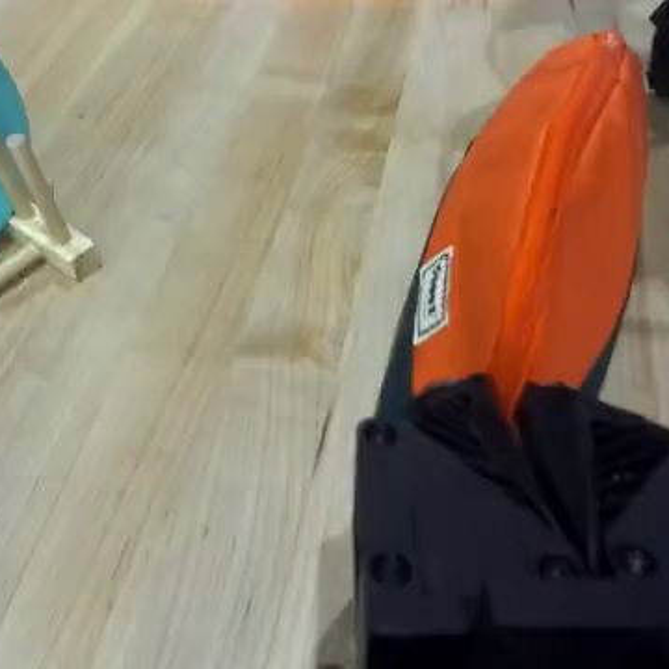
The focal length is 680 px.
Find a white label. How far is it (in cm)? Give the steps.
Pixel: (437, 270)
Edge pixels: (429, 334), (436, 255)
Size in the image = √((436 - 429)² + (334 - 255)²) = 79 px
Real size ≈ 2.9 cm
Depth = focal length · real size / size in the image = 680 · 2.9 / 79 = 25.0 cm
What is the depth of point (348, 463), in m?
0.26
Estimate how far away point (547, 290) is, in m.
0.21
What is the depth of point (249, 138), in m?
0.38
